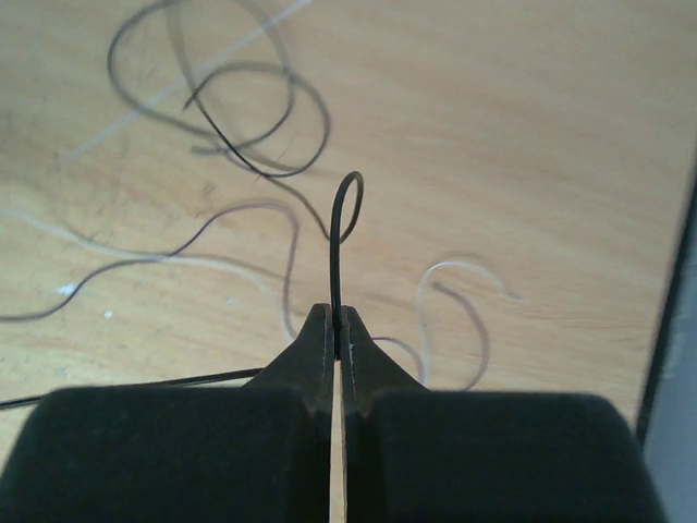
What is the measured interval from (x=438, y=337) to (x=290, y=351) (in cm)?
29.9

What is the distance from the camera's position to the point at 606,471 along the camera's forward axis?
0.03m

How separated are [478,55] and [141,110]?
0.29 m

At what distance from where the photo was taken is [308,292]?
35.9cm

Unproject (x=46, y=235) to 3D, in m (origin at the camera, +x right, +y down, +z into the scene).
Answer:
(-0.231, -0.021, 0.320)

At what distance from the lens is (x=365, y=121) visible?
366 mm

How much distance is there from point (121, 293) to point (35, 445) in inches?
13.30

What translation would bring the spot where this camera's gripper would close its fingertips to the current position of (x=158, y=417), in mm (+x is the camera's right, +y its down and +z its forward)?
(-9, -6, -117)

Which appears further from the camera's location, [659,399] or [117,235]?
[659,399]

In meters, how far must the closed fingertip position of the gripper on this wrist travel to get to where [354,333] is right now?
0.04

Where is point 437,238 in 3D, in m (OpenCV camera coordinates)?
(0.076, -0.023, 0.379)

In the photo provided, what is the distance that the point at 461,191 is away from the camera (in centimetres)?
38.3

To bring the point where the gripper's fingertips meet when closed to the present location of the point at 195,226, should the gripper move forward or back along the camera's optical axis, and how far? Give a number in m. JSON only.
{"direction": "forward", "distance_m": 0.192}

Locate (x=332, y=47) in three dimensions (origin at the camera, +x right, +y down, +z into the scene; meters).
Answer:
(-0.016, -0.183, 0.359)

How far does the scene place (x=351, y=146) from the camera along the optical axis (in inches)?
14.32

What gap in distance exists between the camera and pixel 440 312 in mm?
381

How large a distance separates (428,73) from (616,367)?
334mm

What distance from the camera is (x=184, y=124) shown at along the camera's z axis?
1.109 feet

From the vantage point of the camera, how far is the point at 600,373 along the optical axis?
413 mm

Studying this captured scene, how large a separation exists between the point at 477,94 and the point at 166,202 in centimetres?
28.5

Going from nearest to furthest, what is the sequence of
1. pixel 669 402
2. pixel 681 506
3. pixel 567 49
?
pixel 567 49 → pixel 681 506 → pixel 669 402

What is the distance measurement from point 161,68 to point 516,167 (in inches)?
12.38

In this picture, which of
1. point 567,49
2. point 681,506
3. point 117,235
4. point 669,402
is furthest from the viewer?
point 669,402

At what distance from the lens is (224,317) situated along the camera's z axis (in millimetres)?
346

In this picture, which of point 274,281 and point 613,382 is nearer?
point 274,281

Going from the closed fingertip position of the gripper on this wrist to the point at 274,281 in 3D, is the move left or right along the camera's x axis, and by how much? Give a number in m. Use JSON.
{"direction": "left", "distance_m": 0.057}

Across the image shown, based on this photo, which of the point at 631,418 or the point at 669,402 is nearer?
the point at 631,418
